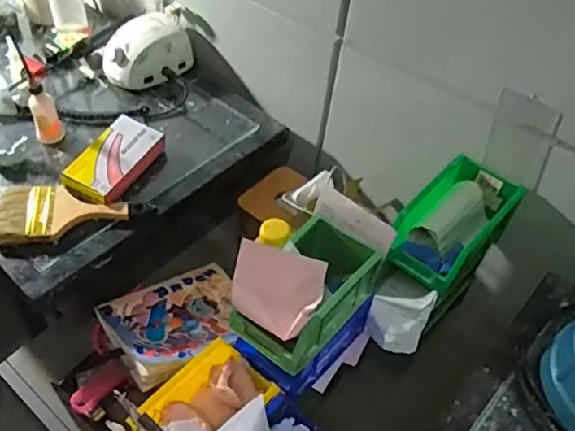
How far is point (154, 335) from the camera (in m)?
0.845
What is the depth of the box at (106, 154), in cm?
88.3
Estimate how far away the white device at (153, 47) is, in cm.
101.6
